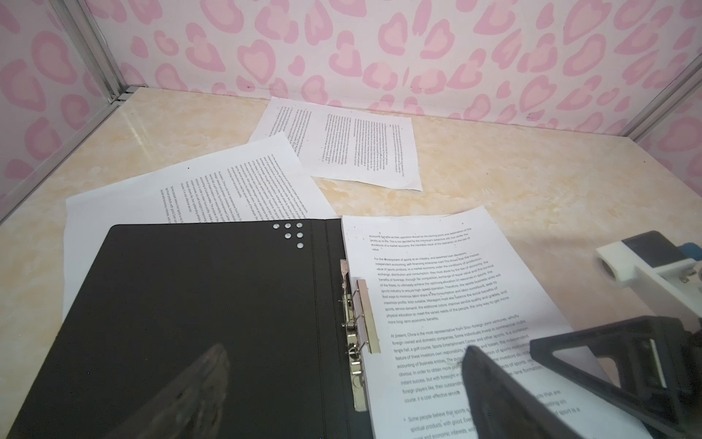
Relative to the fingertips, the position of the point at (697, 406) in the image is lower.
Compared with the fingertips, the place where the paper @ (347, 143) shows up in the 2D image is higher.
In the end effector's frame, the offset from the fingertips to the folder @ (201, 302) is 0.141 m to the left, 0.096 m down and 0.129 m forward.
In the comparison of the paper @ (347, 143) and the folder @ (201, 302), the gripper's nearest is the folder.
